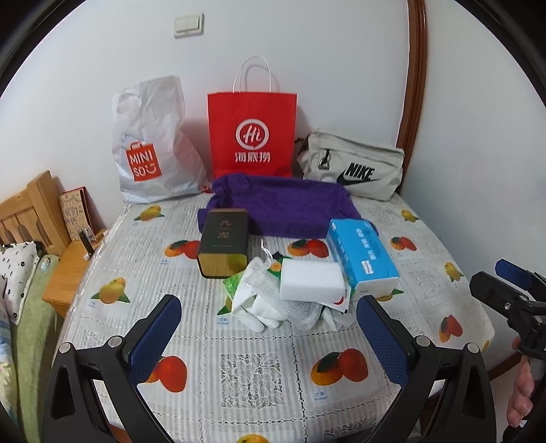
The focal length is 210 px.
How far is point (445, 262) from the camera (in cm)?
39.5
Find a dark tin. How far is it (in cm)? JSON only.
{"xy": [224, 242], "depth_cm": 32.4}
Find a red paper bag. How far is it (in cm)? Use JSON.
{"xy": [252, 133], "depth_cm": 49.6}
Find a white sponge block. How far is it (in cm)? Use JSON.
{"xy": [311, 281], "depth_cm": 25.4}
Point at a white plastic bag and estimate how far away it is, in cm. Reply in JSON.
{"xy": [150, 143], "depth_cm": 38.7}
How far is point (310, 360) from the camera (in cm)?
24.4
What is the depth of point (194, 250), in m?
0.39
